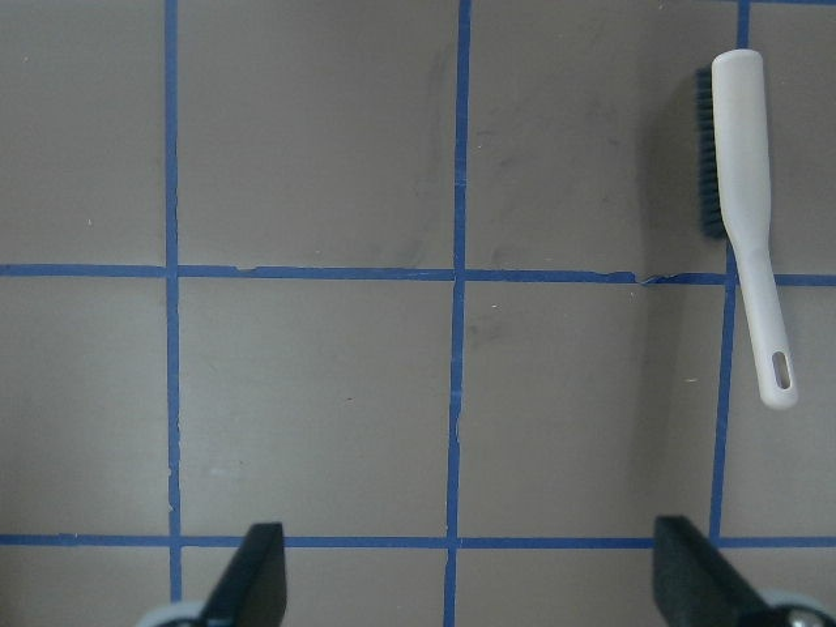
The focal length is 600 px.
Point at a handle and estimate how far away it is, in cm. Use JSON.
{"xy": [771, 346], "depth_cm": 45.4}
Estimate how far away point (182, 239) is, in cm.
51.4
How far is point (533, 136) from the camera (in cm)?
51.4
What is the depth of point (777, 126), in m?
0.519
